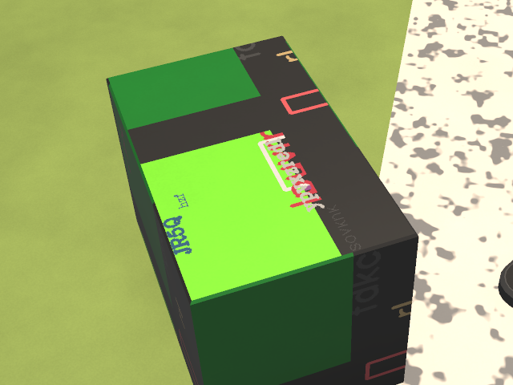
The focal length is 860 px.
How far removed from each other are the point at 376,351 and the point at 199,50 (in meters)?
0.232

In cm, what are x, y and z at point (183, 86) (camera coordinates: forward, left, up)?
(31.3, 2.7, 3.9)

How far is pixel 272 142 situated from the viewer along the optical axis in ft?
0.944

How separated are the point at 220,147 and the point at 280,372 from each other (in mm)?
76

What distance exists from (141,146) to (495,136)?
0.186 m

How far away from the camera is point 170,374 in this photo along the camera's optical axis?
12.40 inches

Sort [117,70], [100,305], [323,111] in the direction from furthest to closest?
[117,70] → [100,305] → [323,111]

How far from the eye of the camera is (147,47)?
47.1cm

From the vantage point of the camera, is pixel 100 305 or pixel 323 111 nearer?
pixel 323 111

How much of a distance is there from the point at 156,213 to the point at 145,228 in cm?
6.6

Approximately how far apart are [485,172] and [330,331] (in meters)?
0.146

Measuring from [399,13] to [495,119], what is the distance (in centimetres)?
10.3

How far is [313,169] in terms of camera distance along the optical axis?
0.277m

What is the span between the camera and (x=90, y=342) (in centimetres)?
32.8

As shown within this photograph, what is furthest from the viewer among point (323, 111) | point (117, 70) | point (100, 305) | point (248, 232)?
point (117, 70)

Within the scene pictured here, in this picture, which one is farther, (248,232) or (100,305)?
(100,305)

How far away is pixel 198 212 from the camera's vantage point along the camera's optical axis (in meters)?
0.266

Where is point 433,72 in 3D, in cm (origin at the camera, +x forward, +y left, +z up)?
(43.9, -9.0, 6.1)

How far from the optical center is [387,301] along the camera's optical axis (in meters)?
0.270

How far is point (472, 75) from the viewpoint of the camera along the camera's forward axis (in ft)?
1.427

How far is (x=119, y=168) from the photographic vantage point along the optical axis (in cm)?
39.9

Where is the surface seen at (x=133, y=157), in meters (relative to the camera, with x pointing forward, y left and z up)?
(0.294, 0.042, 0.012)

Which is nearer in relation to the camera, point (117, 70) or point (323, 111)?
point (323, 111)
